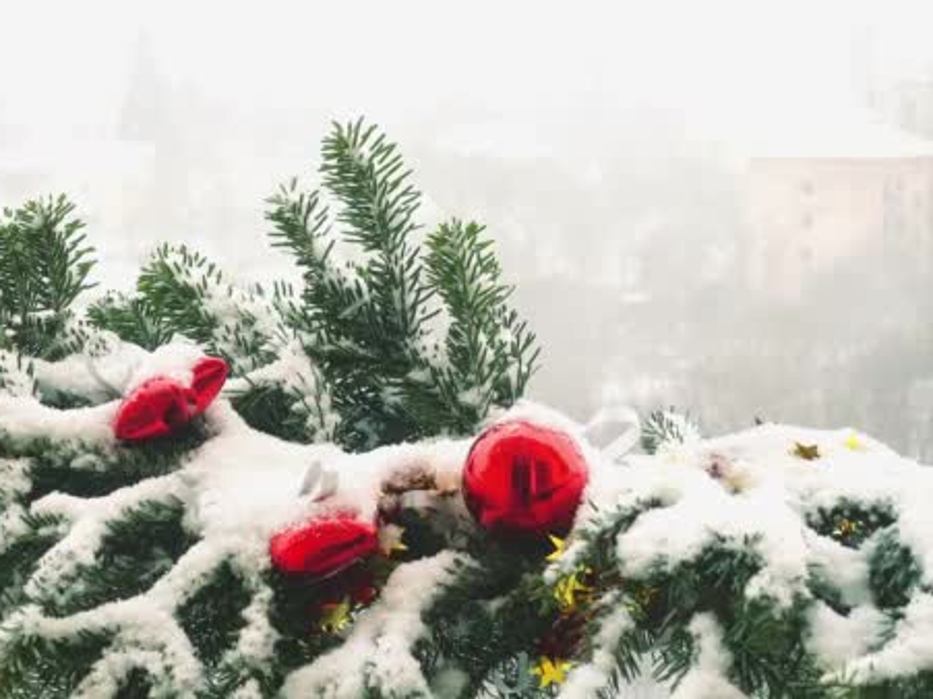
Q: Depth estimate for the small red ornament at (x=524, y=478), please.
1. 37 cm 2. 78 cm 3. 18 cm
A: 2
Q: What's the depth of pixel (x=491, y=449) in this frame?
1. 120 cm 2. 79 cm
A: 2
Q: Taking depth into account, what's the distance between pixel (x=867, y=515) and the small red ornament at (x=524, y=478)?
1. 15 cm 2. 31 cm
A: 1
